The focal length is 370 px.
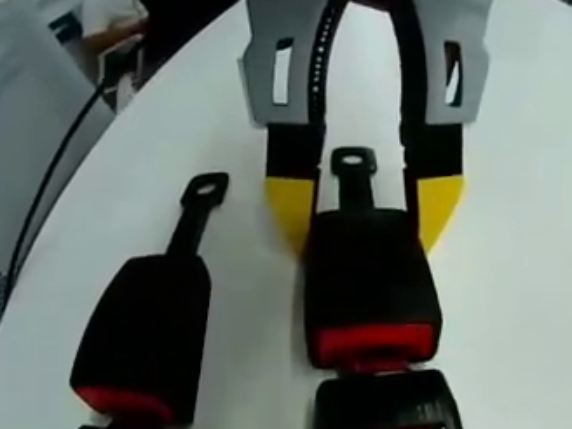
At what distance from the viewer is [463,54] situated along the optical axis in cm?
13.1

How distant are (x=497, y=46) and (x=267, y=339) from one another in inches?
20.13

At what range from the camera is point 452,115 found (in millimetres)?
142

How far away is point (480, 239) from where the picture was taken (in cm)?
18.4

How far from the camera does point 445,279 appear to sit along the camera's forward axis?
168 mm

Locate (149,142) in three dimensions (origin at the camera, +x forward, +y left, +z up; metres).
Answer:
(0.309, 0.122, 0.066)

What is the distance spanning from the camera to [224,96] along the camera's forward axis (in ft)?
1.145

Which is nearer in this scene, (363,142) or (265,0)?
(265,0)

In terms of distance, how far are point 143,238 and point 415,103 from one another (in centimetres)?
17.2

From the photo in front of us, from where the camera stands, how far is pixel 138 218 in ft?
0.770

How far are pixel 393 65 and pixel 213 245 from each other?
0.288m

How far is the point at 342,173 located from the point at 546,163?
0.524 ft

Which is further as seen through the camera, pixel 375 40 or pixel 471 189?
pixel 375 40

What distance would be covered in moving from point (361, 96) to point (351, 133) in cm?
6.5

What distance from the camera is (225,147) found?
0.279 meters

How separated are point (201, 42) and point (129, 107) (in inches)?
7.89

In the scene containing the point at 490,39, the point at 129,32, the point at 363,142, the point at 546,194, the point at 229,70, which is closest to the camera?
the point at 546,194

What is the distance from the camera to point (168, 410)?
0.120 metres

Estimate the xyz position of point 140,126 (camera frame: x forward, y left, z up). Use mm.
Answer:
(335, 144, 88)

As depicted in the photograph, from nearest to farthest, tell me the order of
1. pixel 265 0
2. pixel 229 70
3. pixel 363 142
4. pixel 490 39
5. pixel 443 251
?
pixel 265 0 < pixel 443 251 < pixel 363 142 < pixel 229 70 < pixel 490 39

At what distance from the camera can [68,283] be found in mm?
205

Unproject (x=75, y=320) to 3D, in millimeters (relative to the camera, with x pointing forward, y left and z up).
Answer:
(184, 125, -53)

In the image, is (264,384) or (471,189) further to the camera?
(471,189)
